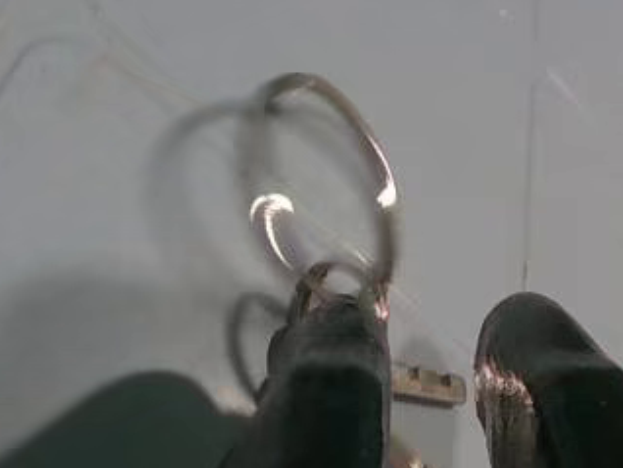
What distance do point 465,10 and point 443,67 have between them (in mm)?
31

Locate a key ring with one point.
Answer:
[322,175]

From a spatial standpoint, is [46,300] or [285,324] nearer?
[46,300]

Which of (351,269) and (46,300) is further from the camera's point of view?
(351,269)

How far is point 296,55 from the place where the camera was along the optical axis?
0.526ft

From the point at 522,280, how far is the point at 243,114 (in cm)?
7.8

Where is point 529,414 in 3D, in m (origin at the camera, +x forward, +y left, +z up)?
(0.074, -0.021, -0.017)

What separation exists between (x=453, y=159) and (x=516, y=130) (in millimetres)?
37

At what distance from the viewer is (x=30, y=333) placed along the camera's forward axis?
0.104m

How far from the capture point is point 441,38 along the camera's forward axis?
205 millimetres

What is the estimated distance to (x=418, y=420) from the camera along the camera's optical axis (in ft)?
0.459

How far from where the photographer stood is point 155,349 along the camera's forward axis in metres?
0.114

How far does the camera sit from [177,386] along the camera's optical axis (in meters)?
0.114

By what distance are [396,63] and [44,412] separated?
0.382ft

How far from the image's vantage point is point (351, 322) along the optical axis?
0.093 metres

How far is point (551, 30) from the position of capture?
25.7cm

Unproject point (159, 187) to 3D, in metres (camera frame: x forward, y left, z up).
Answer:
(0.127, 0.024, 0.007)

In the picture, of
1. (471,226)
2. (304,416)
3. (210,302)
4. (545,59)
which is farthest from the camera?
(545,59)
